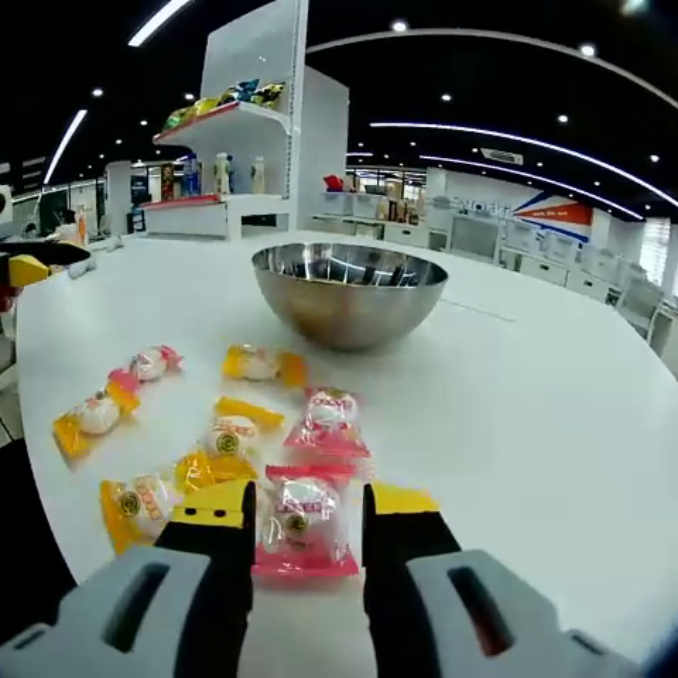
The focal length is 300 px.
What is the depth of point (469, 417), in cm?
21.3
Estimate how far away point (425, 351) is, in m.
0.314
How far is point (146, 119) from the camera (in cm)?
358.0
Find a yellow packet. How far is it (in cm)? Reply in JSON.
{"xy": [253, 363], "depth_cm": 24.5}
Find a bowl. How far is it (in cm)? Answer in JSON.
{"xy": [353, 297], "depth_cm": 21.5}
